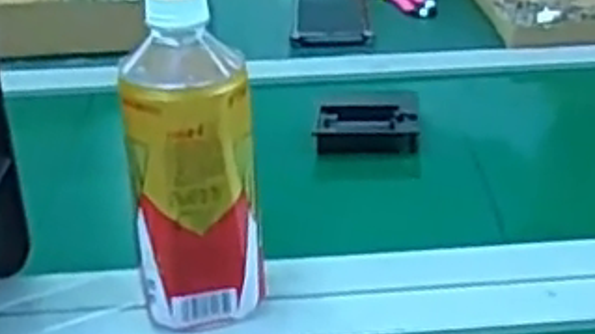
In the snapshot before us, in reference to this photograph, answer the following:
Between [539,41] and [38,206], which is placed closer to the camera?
[38,206]

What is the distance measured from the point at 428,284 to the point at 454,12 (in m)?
0.51

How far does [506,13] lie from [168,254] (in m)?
0.57

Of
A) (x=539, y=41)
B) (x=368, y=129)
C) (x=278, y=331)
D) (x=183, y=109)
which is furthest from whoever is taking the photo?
(x=539, y=41)

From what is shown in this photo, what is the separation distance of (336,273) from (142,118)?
0.16 m

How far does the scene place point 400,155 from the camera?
2.567ft

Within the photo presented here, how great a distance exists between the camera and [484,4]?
3.414 ft

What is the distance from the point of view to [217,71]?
53.3 centimetres

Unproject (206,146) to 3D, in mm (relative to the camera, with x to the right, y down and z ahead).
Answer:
(-45, -10, 528)

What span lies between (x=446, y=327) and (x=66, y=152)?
406 mm

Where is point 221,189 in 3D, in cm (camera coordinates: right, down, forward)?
(-3.9, 1.1, 53.8)

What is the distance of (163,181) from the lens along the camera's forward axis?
1.743 feet

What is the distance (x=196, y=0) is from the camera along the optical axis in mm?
526

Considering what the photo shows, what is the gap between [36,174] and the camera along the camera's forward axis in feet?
2.79

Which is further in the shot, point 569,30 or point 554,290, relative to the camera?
point 569,30

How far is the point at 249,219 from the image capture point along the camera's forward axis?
55.9 cm

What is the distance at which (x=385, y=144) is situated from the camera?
777mm

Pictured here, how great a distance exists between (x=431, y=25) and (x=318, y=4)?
0.12 metres

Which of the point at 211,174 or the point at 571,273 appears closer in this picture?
the point at 211,174

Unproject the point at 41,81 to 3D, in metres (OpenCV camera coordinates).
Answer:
(-0.208, -0.070, 0.870)

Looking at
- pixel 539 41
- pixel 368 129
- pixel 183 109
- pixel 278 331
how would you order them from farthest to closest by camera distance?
pixel 539 41
pixel 368 129
pixel 278 331
pixel 183 109

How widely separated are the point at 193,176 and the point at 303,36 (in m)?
0.48

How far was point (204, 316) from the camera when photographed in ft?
1.86
